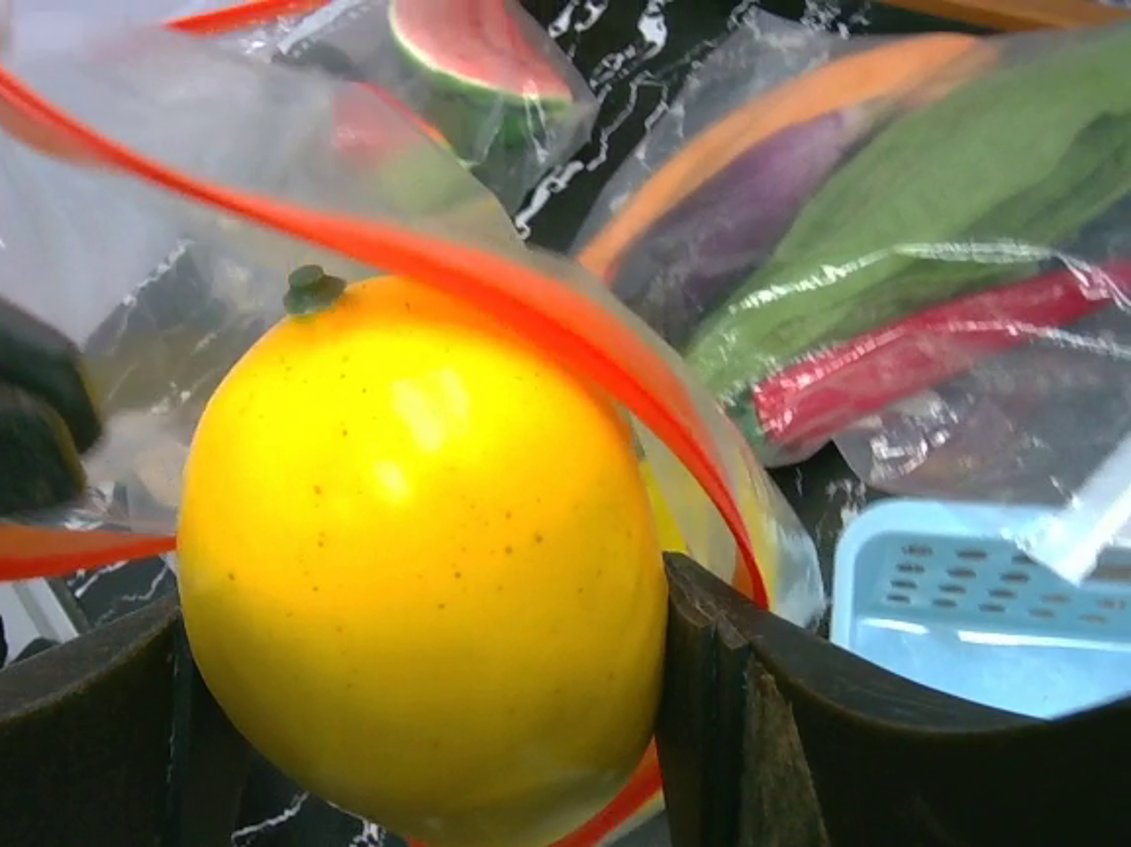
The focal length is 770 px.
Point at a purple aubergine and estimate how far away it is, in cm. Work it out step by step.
Position in the image: (685, 265)
Endpoints: (715, 174), (781, 235)
Apparent size = sqrt((781 - 715)**2 + (235 - 174)**2) = 90 px
True size ~ 3.9 cm
Depth = focal length * true size / apparent size = 770 * 3.9 / 90 = 33.4 cm
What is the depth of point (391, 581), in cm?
8.6
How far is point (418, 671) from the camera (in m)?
0.09
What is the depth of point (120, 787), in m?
0.08
